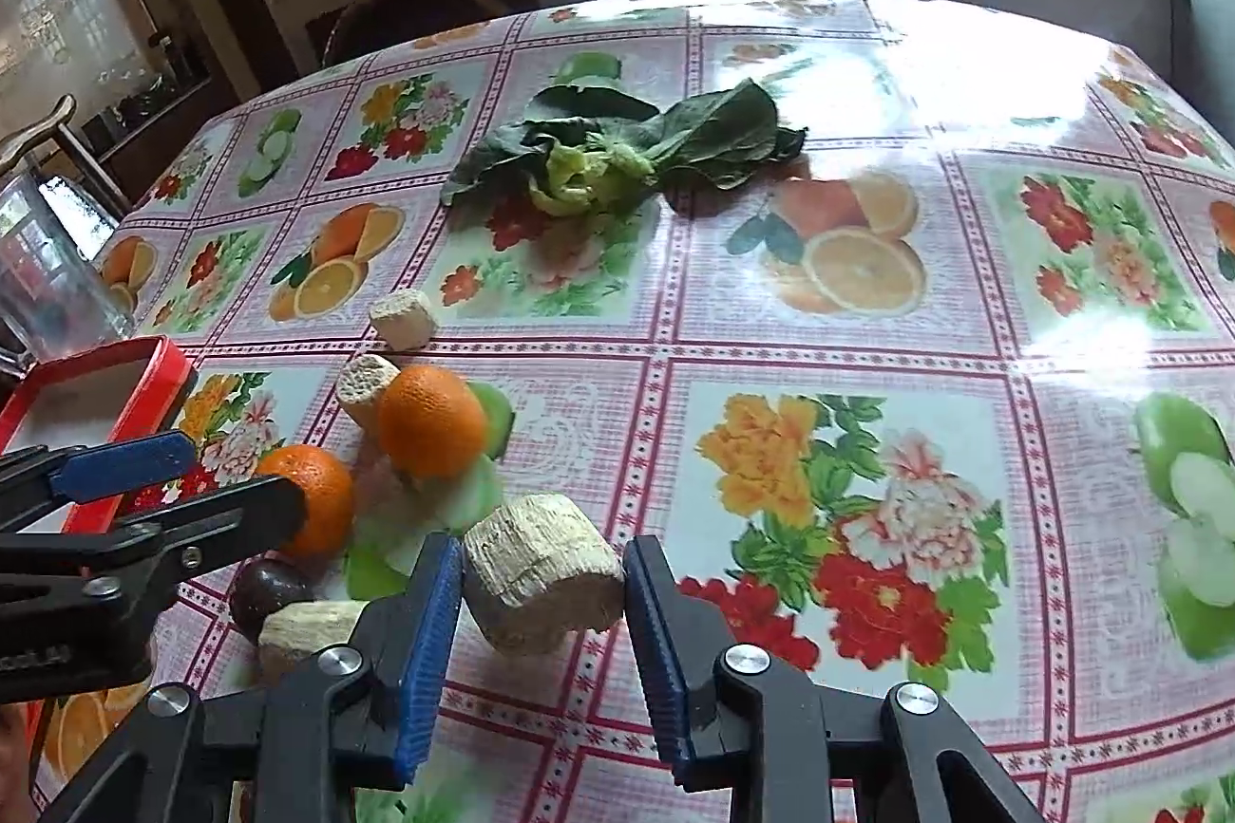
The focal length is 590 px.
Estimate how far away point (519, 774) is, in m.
0.119
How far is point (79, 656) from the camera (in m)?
0.079
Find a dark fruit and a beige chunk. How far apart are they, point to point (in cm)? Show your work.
Dark fruit: at (261, 587), depth ~ 14.9 cm
Beige chunk: at (541, 578), depth ~ 10.9 cm
Difference in the image plane ~ 8.3 cm
Depth difference = 14.9 - 10.9 = 4.0 cm
Distance = sqrt(difference in the image plane**2 + depth difference**2) = sqrt(8.3**2 + 4.0**2) = 9.2 cm
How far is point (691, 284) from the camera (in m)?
0.208
